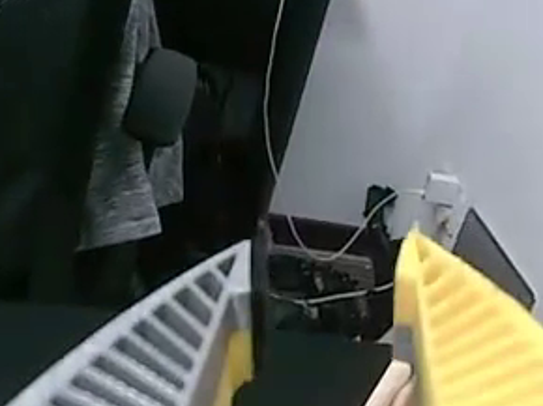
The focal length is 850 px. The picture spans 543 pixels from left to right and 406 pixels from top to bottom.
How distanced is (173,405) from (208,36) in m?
1.530

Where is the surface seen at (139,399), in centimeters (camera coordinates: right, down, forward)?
(-1.4, 2.1, 9.6)

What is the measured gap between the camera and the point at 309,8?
5.125 ft

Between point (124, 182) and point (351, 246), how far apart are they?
0.949 metres

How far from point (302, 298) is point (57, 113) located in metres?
0.993

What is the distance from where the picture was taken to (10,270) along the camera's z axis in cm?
86.4

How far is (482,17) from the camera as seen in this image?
1491 mm

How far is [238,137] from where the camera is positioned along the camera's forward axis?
170.5cm

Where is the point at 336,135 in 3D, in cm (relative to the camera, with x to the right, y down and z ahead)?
(13.7, -14.3, 179.9)

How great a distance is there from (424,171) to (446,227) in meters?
0.206

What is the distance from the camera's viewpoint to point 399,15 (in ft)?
5.459

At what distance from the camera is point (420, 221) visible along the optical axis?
1676mm

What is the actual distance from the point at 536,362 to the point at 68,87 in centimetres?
70.3

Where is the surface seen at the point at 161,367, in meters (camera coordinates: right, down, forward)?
(-0.013, 0.019, 0.102)

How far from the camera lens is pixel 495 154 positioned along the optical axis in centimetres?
142.8

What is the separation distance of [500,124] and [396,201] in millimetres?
427

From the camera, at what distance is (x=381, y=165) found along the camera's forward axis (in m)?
1.790

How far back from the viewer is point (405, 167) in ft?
5.821
